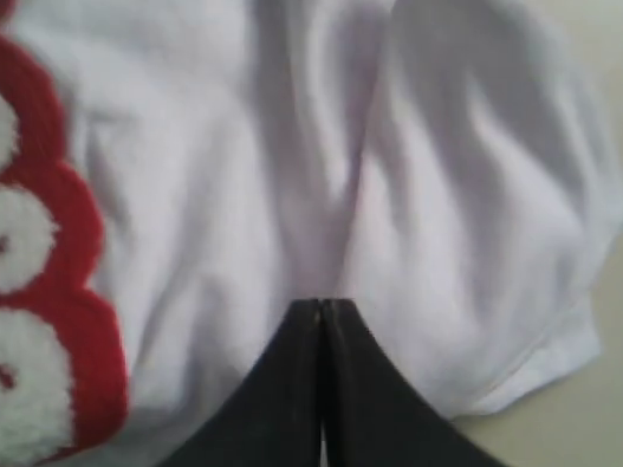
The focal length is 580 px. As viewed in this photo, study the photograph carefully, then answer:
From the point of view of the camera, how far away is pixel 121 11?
7.55 inches

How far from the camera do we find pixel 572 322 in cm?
21.2

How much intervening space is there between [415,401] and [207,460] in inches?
1.15

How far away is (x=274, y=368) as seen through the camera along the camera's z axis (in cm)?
9.0

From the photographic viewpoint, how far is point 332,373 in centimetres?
9.2

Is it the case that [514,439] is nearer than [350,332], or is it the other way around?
[350,332]

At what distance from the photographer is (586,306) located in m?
0.214

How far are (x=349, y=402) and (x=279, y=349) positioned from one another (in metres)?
0.018

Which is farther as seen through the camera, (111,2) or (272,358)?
(111,2)

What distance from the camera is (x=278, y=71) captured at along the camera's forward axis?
0.200 meters

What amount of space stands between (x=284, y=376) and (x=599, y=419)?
0.169m

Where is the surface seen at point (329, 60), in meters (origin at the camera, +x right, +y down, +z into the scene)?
(0.006, -0.059, 0.197)

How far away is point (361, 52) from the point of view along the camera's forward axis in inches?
7.96

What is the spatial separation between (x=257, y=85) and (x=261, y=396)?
13.9 cm

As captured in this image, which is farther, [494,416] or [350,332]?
[494,416]

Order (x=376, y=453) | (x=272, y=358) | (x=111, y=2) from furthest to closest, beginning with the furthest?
(x=111, y=2) → (x=272, y=358) → (x=376, y=453)

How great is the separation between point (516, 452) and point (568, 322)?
0.049 m

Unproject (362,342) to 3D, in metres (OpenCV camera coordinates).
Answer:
(0.008, 0.018, 0.098)

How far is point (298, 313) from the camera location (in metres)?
0.108

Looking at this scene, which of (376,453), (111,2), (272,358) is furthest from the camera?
(111,2)

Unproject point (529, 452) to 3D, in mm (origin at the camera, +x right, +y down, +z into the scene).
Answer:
(75, 75, 209)

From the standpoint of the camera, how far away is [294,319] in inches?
4.17

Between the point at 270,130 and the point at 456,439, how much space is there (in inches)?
5.59
